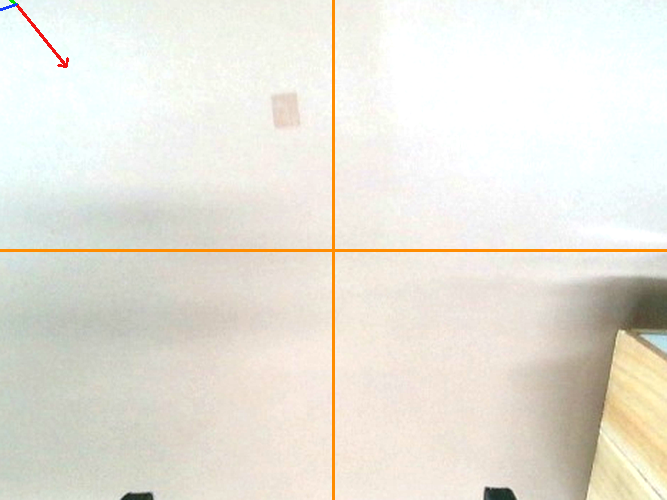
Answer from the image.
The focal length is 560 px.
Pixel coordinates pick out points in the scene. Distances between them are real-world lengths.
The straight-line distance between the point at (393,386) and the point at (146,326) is 26.0 centimetres.
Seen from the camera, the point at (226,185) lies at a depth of 53.3 centimetres.
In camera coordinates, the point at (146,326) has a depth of 56.2 centimetres.
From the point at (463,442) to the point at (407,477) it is 7.4 centimetres.
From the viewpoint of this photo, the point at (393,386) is 57.1 centimetres away.
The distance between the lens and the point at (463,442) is 58.3 centimetres.
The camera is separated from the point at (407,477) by 59.3 centimetres.
